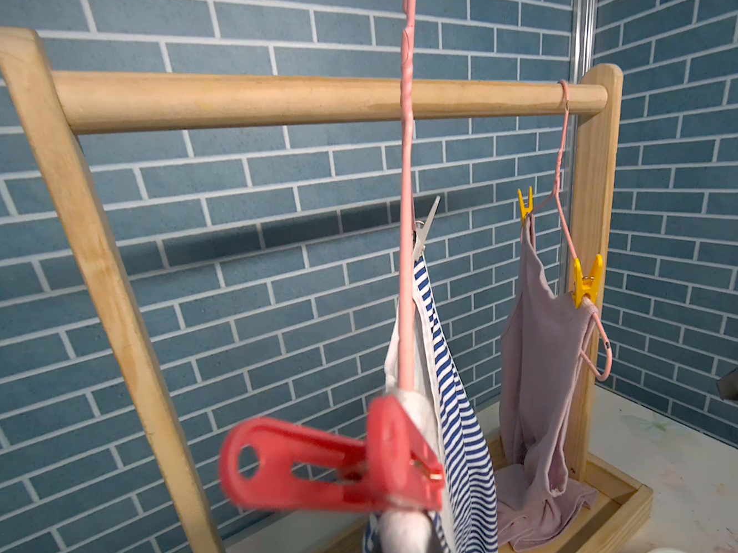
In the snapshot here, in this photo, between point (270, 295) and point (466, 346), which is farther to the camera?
point (466, 346)

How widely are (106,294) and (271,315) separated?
0.36m

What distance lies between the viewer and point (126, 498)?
1.777 ft

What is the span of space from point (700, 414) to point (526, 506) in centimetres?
53.6

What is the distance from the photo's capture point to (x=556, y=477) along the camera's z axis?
1.290 feet

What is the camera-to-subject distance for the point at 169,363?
53.6cm

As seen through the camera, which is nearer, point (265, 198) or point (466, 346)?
point (265, 198)

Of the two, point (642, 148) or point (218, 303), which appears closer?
point (218, 303)

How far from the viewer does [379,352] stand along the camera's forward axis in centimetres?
68.9

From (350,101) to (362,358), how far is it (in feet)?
1.53

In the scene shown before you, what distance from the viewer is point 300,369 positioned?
0.62m

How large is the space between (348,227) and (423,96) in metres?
0.32

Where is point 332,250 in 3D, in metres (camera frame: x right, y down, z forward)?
(-0.055, -0.034, 0.609)

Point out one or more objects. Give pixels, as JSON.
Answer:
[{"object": "yellow clothespins", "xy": [588, 280]}, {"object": "red clothespin", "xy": [335, 463]}, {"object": "hanger", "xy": [406, 181]}]

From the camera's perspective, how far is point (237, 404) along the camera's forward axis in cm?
58.7

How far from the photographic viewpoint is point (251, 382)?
23.22 inches

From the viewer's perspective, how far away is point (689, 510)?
503 mm

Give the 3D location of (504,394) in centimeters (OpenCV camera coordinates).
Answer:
(23.2, 19.1, 60.2)
